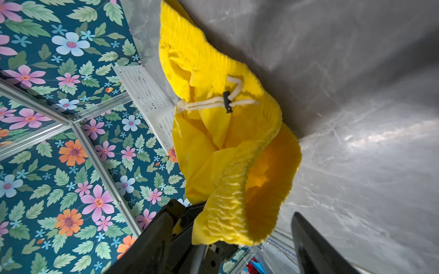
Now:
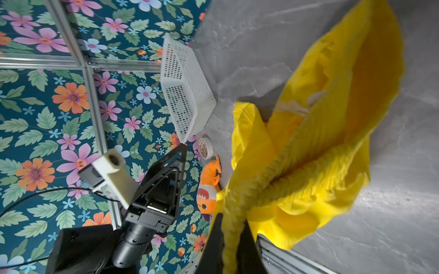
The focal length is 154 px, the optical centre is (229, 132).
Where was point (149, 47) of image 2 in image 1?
[111, 82]
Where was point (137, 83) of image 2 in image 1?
[120, 117]
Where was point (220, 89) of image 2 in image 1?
[168, 91]
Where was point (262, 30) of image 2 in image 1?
[150, 19]
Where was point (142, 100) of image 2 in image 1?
[129, 129]
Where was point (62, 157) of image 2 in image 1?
[82, 202]
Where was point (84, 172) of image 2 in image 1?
moved
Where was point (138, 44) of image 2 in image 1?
[100, 85]
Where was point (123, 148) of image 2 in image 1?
[128, 177]
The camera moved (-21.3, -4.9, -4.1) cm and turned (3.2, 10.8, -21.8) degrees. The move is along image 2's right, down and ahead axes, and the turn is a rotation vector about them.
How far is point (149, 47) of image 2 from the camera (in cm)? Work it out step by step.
Same point in image 1: (111, 82)
Lens distortion: small, but non-square pixels can throw off triangulation
Depth ≈ 66.8 cm
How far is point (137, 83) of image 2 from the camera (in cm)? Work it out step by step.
Same point in image 1: (120, 117)
Lens distortion: small
Without the rotation = (120, 117) rotated by (-3.2, -10.8, 21.8) degrees = (87, 72)
Shift in x = 87 - 137 = -50 px
Pixels from centre = 87 - 229 = -142 px
Depth = (focal length · move right - pixels from centre · move ahead) / shift = (154 · (-21.3) - (-142) · (-4.1)) / (-50) = (-3280.2 - 582.2) / (-50) = -3862.4 / (-50) = 77.2 cm
